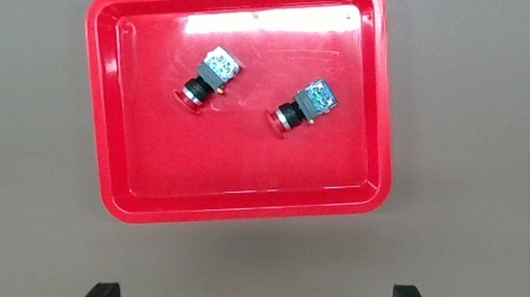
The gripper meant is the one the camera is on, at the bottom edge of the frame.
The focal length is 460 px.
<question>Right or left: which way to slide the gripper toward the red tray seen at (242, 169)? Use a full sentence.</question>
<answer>To center on the red tray seen at (242, 169), the arm must translate left.</answer>
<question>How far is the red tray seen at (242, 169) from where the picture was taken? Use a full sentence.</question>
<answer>The red tray seen at (242, 169) has a depth from the camera of 54.7 cm.</answer>
